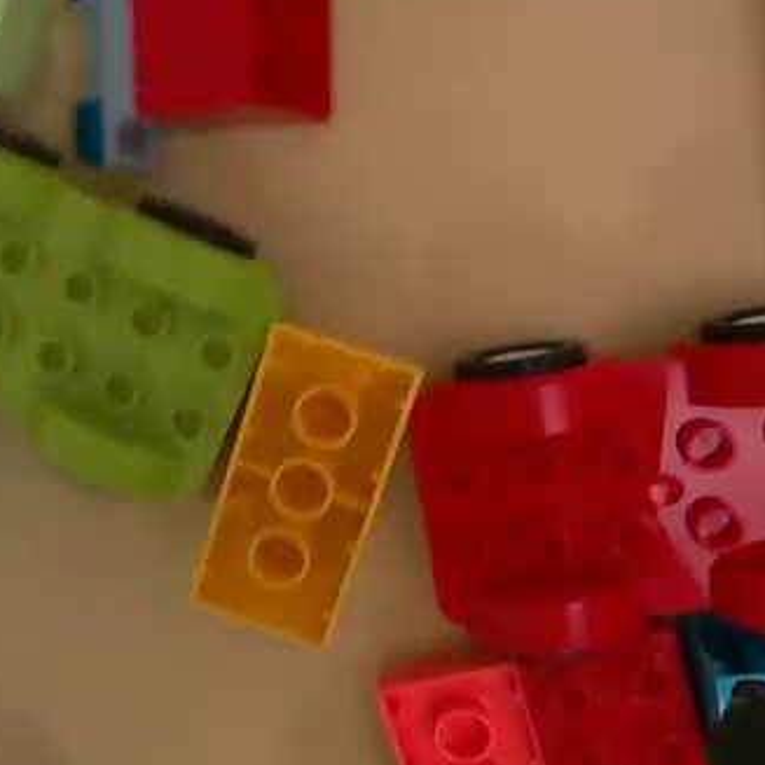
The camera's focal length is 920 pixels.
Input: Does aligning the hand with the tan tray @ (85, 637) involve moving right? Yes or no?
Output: No
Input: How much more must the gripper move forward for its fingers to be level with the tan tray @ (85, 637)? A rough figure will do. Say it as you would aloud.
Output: One hundred fourteen millimetres
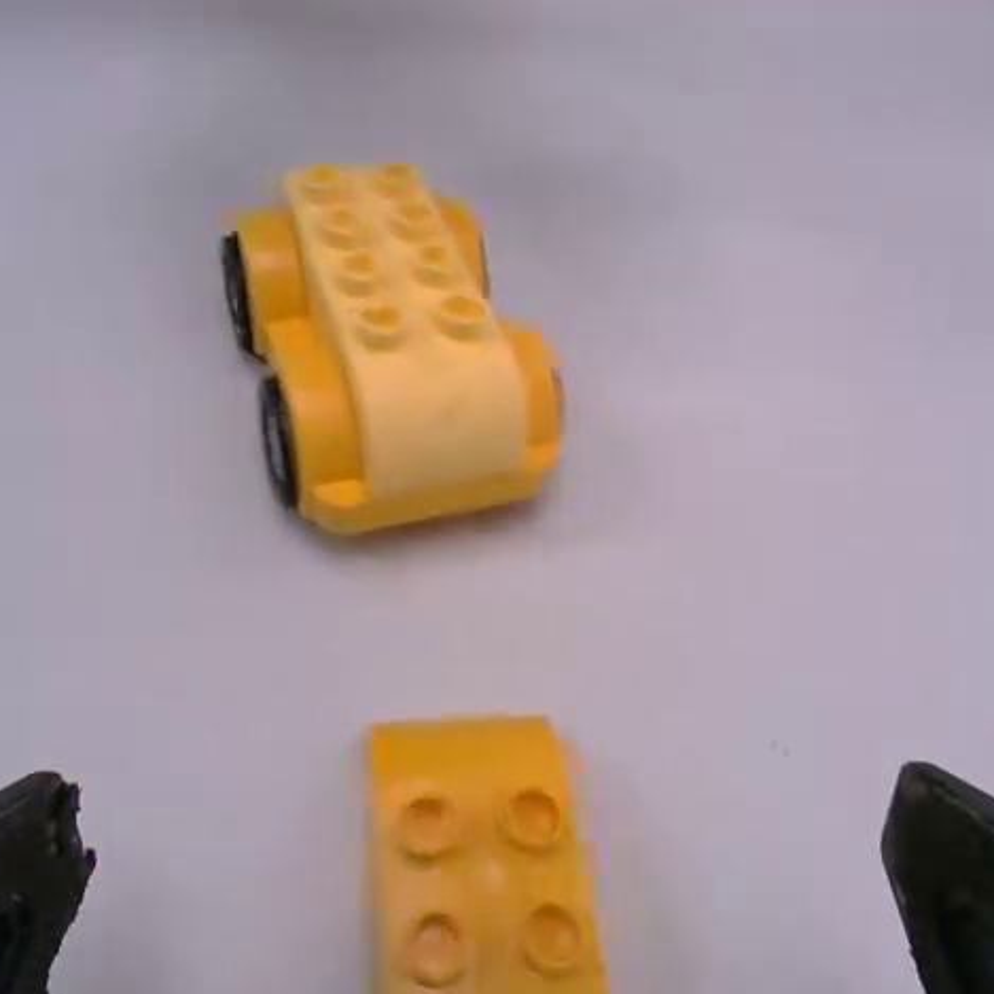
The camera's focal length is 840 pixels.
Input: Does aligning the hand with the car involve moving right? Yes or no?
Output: No
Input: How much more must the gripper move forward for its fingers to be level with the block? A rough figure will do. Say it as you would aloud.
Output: Fifteen millimetres
